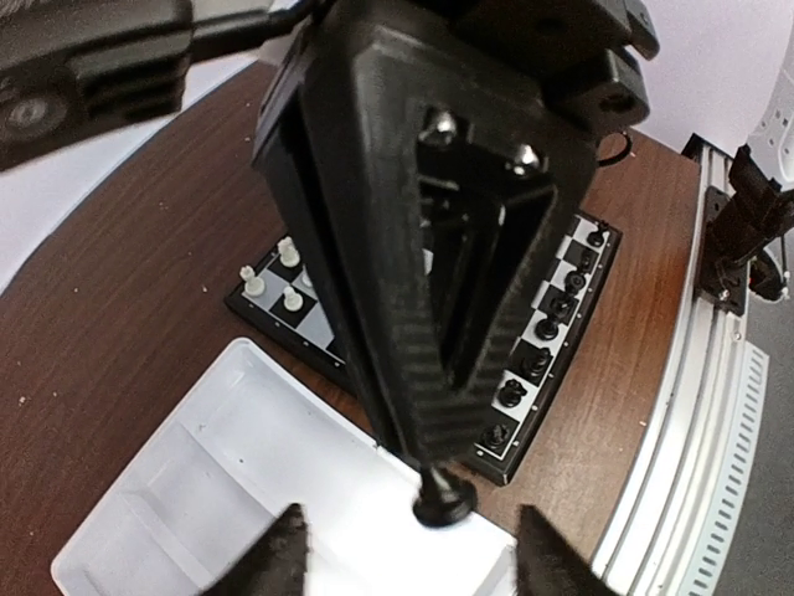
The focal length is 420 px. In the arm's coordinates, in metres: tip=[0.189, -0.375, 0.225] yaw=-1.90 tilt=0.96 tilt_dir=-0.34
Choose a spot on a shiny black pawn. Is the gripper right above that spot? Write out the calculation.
Shiny black pawn: pixel (444, 502)
Going straight down, the gripper lands at: (412, 526)
Offset right in the picture ≈ 0.008 m
Offset up in the picture ≈ 0.006 m
Picture right, in the arm's axes = (cos(yaw), sin(yaw)) = (cos(-1.90), sin(-1.90)) = (-0.323, -0.946)
Picture up, in the arm's axes = (-sin(yaw), cos(yaw)) = (0.946, -0.323)
Move = offset right × picture right + offset up × picture up = 0.008 × (-0.323, -0.946) + 0.006 × (0.946, -0.323) = (0.003, -0.010) m
New position = tip + move = (0.189, -0.375) + (0.003, -0.010) = (0.192, -0.385) m
Distance to move = √(0.003² + (-0.010)²) = 0.010 m
Lined up (within 0.02 m)? 0.010 < 0.02, so yes
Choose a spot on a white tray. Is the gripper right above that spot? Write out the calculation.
White tray: pixel (252, 446)
Going straight down, the gripper lands at: (412, 526)
Offset right in the picture ≈ -0.122 m
Offset up in the picture ≈ 0.059 m
Picture right, in the arm's axes = (cos(yaw), sin(yaw)) = (cos(-1.90), sin(-1.90)) = (-0.323, -0.946)
Picture up, in the arm's axes = (-sin(yaw), cos(yaw)) = (0.946, -0.323)
Move = offset right × picture right + offset up × picture up = -0.122 × (-0.323, -0.946) + 0.059 × (0.946, -0.323) = (0.095, 0.096) m
New position = tip + move = (0.189, -0.375) + (0.095, 0.096) = (0.284, -0.279) m
Distance to move = √(0.095² + 0.096²) = 0.135 m
Lined up (within 0.02 m)? 0.135 ≥ 0.02, so no
